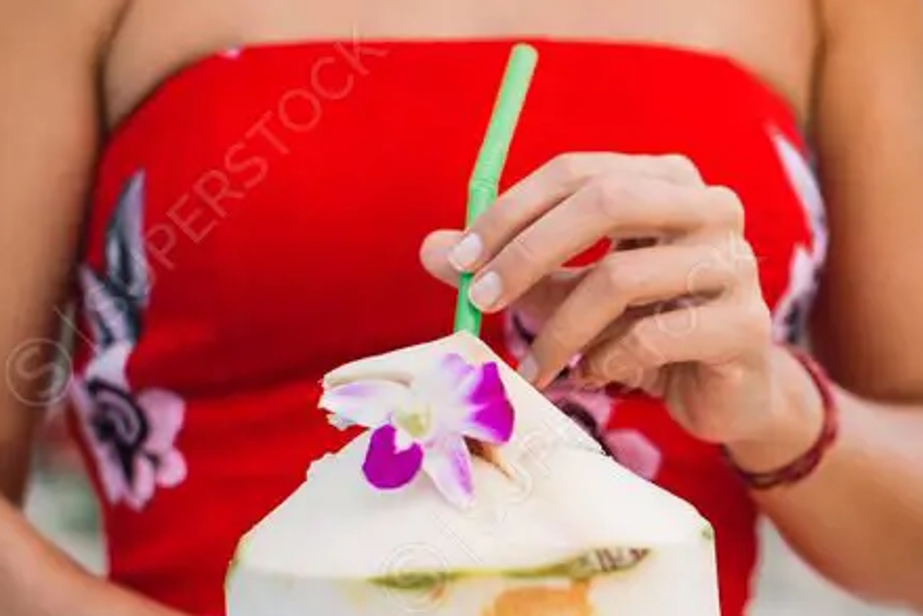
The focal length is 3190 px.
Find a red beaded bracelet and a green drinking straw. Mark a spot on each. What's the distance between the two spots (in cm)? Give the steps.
Red beaded bracelet: at (818, 444), depth ~ 95.3 cm
Green drinking straw: at (495, 162), depth ~ 86.3 cm
Gap across the image ~ 11.7 cm
Depth gap = 95.3 - 86.3 = 9.0 cm
Straight-line distance = sqrt(gap across the image**2 + depth gap**2) = sqrt(11.7**2 + 9.0**2) = 14.8 cm
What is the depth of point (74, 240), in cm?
100.2
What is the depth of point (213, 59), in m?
0.973
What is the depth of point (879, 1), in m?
1.069
